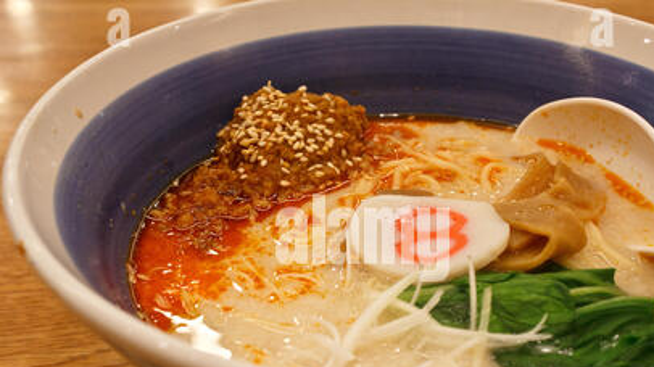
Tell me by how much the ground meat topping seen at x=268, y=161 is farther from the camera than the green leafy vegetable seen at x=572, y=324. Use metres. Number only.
0.06
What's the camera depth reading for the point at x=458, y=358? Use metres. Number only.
0.23
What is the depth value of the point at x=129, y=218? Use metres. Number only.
0.27
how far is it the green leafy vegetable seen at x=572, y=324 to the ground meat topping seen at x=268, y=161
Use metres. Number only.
0.10
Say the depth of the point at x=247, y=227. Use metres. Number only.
0.28
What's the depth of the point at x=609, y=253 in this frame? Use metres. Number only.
0.27
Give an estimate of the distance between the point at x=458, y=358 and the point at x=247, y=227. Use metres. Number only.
0.08
